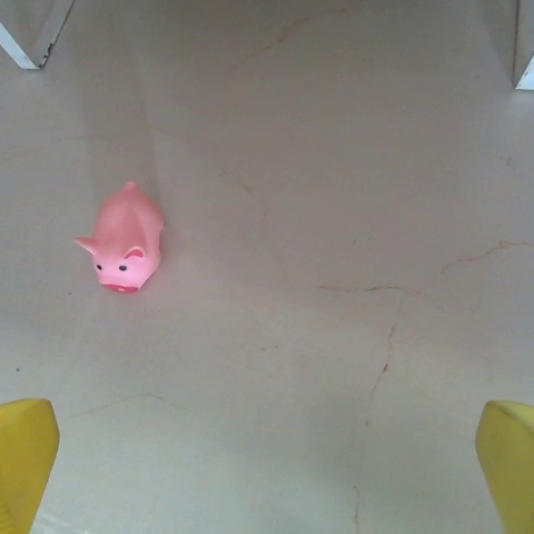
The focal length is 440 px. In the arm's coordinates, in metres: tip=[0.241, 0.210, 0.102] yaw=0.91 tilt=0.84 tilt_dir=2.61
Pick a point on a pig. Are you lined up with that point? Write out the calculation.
Pig: pixel (125, 241)
Where the gripper would land if it went straight down: (297, 428)
Gap right in the image ≈ -0.073 m
Gap up in the image ≈ 0.075 m
Image right, in the arm's axes = (cos(yaw), sin(yaw)) = (cos(0.91), sin(0.91)) = (0.614, 0.790)
Image up, in the arm's axes = (-sin(yaw), cos(yaw)) = (-0.790, 0.614)
Move = gap right × image right + gap up × image up = -0.073 × (0.614, 0.790) + 0.075 × (-0.790, 0.614) = (-0.104, -0.012) m
Goal = tip + move = (0.241, 0.210) + (-0.104, -0.012) = (0.137, 0.198) m
Distance to move = √((-0.104)² + (-0.012)²) = 0.105 m
Lined up (within 0.02 m)? 0.105 ≥ 0.02, so no
